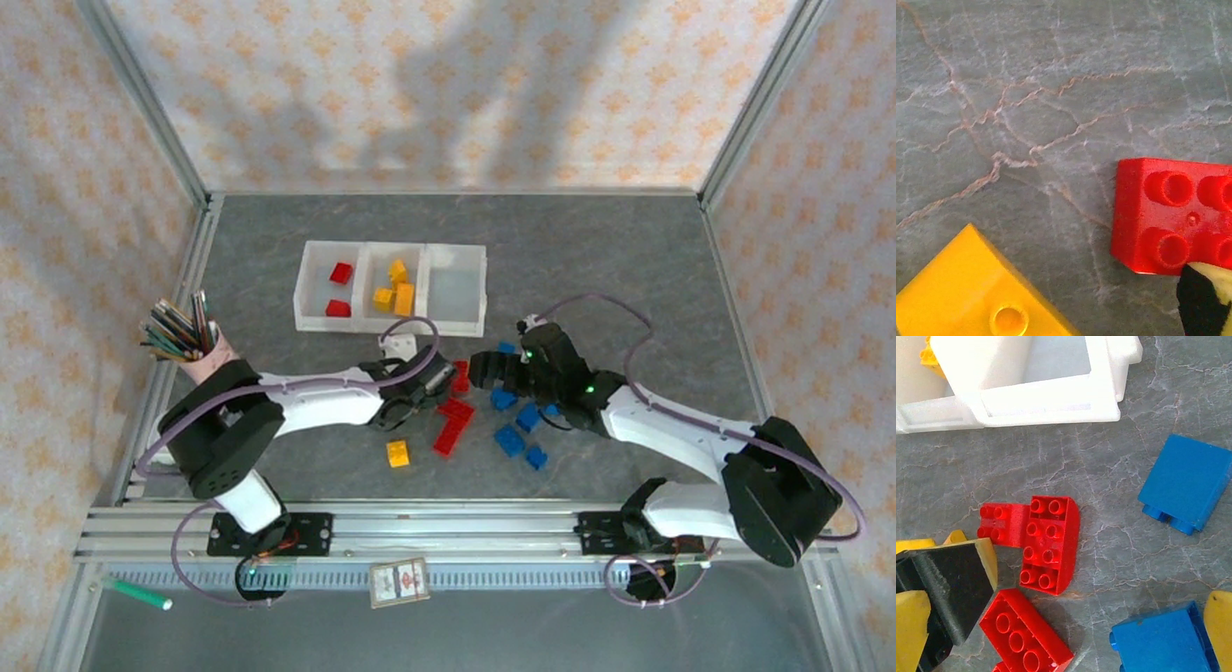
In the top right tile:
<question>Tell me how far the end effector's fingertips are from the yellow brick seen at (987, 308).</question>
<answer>Roughly 1.3 cm.</answer>
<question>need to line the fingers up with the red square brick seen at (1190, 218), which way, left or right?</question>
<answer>Right.</answer>
